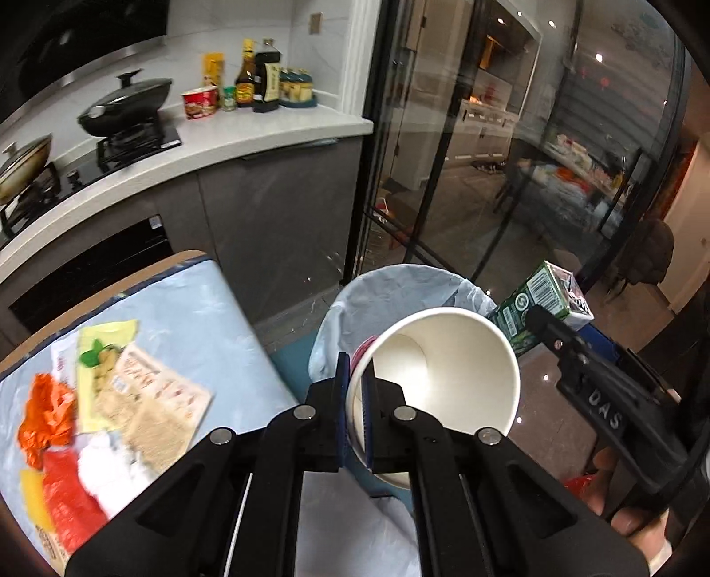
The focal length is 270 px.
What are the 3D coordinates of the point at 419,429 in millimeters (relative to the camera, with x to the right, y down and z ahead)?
(18, 41, 70)

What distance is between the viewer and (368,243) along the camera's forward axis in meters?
1.11

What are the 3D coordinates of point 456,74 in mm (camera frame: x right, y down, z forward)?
(247, -523, 481)

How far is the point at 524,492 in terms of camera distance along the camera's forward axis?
0.04 meters

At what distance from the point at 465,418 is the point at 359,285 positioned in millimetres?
246

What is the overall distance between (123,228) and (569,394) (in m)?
0.78

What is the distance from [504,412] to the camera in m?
0.11

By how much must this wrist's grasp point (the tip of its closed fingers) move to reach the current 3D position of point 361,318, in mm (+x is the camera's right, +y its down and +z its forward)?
(9, 6, 250)

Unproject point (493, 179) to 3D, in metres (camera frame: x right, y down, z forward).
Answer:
(0.336, -0.267, 0.567)

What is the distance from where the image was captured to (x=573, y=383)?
0.09m

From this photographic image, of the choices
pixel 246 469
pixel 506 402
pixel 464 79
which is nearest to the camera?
pixel 246 469

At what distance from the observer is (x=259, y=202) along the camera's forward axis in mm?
701

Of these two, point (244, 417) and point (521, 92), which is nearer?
point (244, 417)

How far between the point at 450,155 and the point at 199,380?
2.370 ft

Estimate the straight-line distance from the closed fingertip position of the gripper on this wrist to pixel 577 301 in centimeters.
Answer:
15.5

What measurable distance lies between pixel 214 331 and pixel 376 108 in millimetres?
771

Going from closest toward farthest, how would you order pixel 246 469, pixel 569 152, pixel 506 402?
pixel 246 469, pixel 506 402, pixel 569 152

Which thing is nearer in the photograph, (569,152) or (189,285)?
(189,285)

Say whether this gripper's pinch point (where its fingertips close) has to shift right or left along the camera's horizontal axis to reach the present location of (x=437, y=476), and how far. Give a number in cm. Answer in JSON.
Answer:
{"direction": "right", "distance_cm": 2.0}

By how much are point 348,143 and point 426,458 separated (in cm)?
84.4

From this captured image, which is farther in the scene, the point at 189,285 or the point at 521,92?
the point at 521,92

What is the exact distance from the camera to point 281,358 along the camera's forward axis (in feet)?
1.81

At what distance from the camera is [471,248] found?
2.369ft

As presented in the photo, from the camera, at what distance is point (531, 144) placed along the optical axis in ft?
1.46

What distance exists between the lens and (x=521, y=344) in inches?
6.44

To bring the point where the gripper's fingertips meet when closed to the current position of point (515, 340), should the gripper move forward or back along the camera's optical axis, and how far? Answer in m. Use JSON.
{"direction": "forward", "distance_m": 0.035}

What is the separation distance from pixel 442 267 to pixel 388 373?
29.29 inches
